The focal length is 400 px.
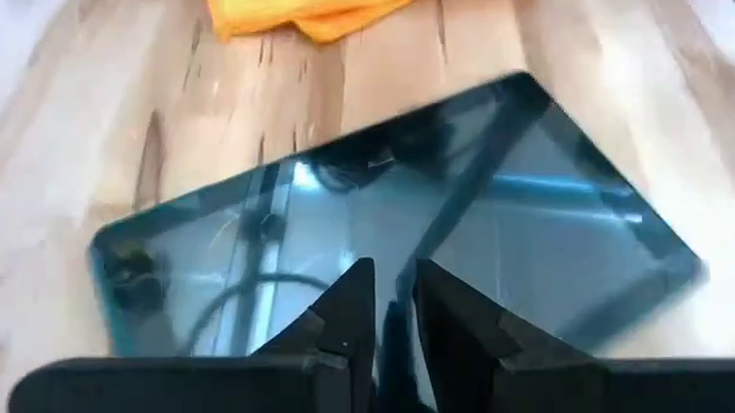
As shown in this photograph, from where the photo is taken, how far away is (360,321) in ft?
0.23

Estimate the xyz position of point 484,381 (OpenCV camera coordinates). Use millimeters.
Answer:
(18, 27, 61)

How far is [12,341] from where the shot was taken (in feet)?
0.40

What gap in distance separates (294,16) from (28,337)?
0.17 m

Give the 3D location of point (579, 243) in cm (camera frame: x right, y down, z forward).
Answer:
(8.1, 1.4, 15.2)

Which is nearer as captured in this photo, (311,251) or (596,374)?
(596,374)

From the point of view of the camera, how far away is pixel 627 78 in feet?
0.66

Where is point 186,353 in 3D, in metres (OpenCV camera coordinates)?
(-0.057, 0.046, 0.122)

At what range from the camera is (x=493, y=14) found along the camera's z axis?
214 mm

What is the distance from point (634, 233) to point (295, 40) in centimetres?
17.0

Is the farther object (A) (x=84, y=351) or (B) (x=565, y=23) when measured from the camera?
(B) (x=565, y=23)

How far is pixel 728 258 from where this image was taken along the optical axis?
16.0cm

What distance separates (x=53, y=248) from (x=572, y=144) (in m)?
0.21

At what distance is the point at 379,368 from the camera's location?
124 millimetres

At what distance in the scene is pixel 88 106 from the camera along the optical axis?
162 mm

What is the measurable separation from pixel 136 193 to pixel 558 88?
193mm

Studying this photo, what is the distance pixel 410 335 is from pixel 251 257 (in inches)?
2.39

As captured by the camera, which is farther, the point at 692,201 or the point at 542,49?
the point at 542,49

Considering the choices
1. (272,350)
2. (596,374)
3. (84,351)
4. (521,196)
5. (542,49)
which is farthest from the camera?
(542,49)

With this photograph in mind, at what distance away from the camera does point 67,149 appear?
15.2 cm

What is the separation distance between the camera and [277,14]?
7.33 inches

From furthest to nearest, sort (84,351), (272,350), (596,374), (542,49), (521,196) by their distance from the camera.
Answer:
(542,49) > (521,196) > (84,351) > (272,350) > (596,374)

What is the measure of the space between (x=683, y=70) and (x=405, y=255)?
187mm
